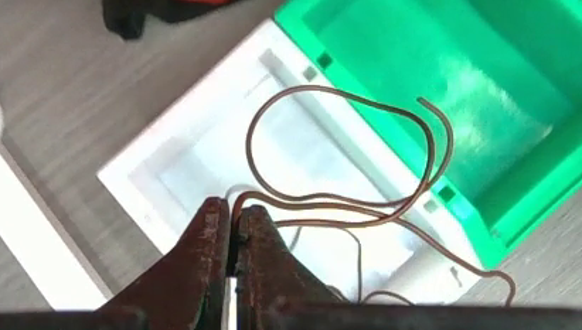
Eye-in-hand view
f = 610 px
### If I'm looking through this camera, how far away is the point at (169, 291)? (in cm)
8.9 cm.

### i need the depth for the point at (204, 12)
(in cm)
38.1 cm.

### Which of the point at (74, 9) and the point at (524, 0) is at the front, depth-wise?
The point at (524, 0).

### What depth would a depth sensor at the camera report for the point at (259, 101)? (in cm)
38.5 cm.

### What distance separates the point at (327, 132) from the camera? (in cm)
38.1 cm.

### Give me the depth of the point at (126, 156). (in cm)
30.8 cm.

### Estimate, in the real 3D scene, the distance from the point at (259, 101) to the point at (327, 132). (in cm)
4.7 cm.

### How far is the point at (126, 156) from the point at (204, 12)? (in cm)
12.1 cm.

